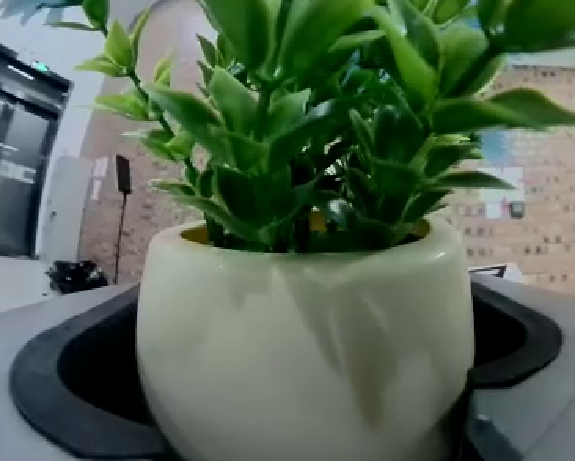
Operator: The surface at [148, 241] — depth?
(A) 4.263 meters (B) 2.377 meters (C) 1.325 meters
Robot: (B)
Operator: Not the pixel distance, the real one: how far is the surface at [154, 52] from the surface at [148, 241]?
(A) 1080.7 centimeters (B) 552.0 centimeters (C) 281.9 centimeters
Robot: (C)
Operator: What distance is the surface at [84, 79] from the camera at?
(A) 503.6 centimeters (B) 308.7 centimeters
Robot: (B)
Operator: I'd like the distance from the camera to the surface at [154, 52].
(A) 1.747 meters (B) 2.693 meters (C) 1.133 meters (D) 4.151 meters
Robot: (B)
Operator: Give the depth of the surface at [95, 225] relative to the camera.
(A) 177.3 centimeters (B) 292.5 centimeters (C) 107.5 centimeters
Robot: (B)
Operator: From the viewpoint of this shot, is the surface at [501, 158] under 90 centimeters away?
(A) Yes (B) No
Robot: (B)
